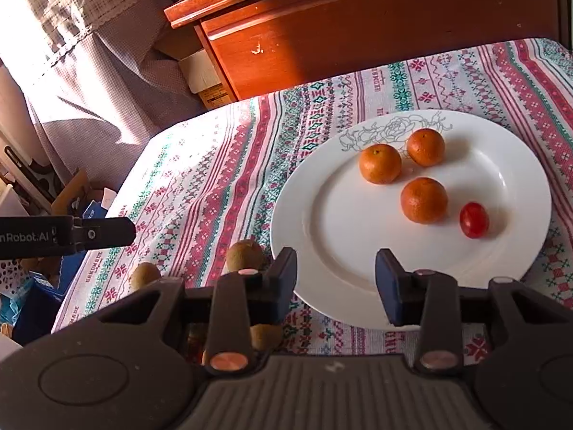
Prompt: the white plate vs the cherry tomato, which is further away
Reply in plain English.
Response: That's the white plate.

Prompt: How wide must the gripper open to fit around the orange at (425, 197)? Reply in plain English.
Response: I'd say 3.2 cm.

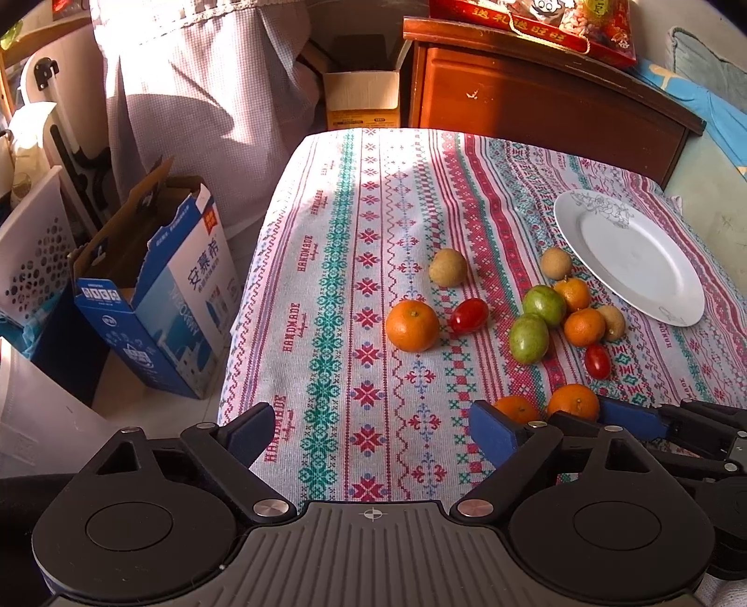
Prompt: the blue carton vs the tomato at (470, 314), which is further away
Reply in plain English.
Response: That's the blue carton.

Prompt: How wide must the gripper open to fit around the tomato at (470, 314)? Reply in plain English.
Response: I'd say 2.1 cm.

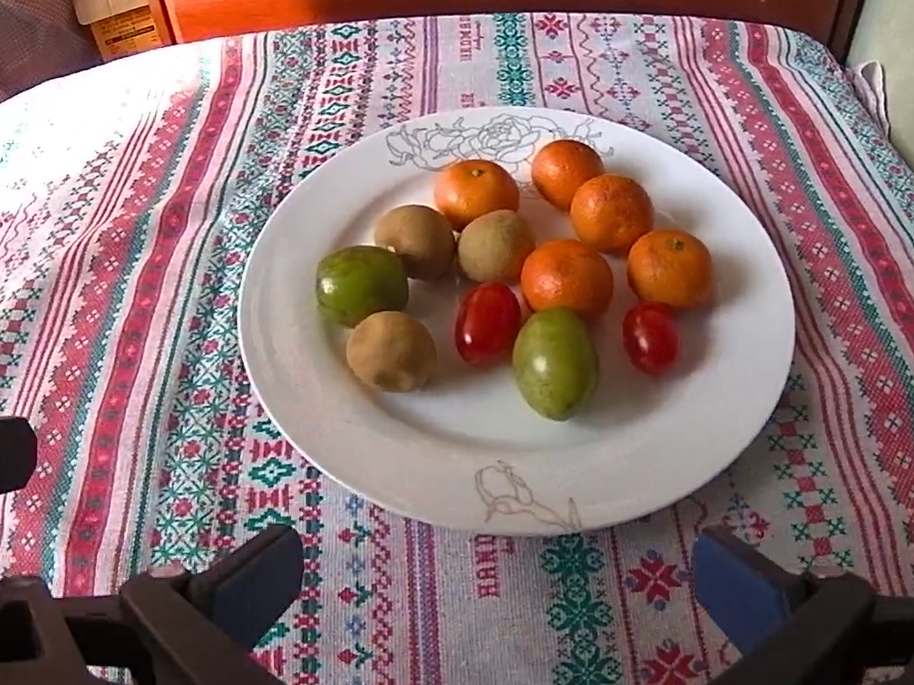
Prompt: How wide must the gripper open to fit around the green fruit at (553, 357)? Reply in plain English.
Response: I'd say 2.6 cm.

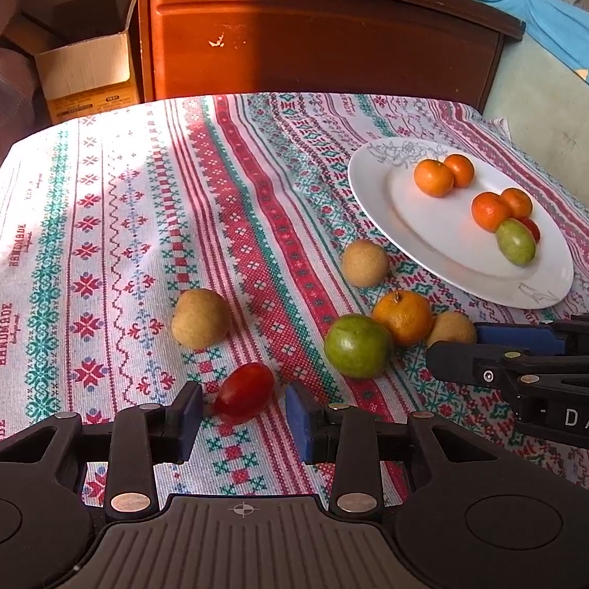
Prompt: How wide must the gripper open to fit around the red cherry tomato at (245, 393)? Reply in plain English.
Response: I'd say 2.0 cm.

